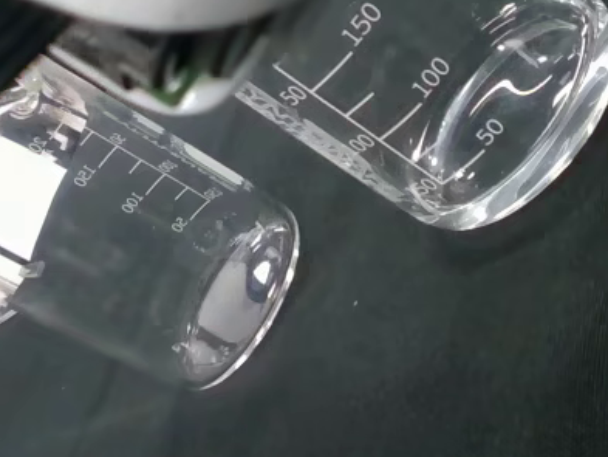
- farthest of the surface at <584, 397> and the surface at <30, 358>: surface at <30, 358>
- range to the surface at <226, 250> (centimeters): 29.0
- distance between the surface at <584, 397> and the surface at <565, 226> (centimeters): 3.8
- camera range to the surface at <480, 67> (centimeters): 17.7
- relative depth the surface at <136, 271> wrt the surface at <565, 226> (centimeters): 8.8
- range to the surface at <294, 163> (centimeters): 30.8
